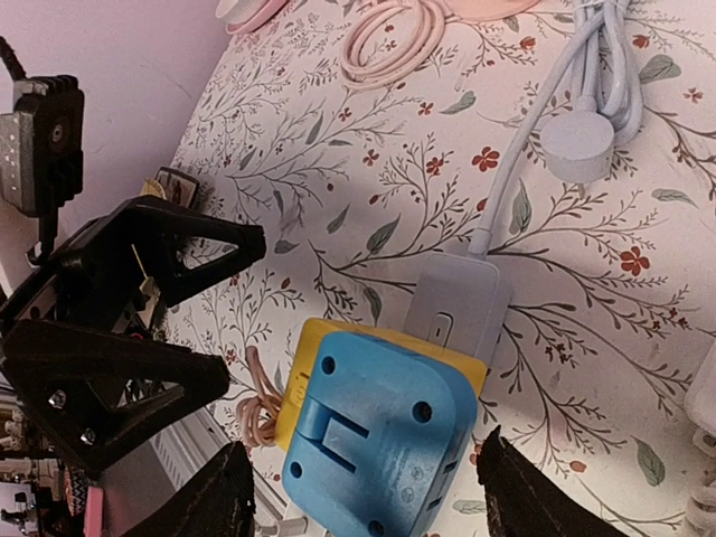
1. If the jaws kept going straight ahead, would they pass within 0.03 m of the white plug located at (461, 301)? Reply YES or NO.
NO
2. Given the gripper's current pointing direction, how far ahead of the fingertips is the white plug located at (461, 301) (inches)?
Close to 3.5 in.
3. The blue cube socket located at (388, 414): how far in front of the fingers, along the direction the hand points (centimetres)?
Looks like 1.1 cm.
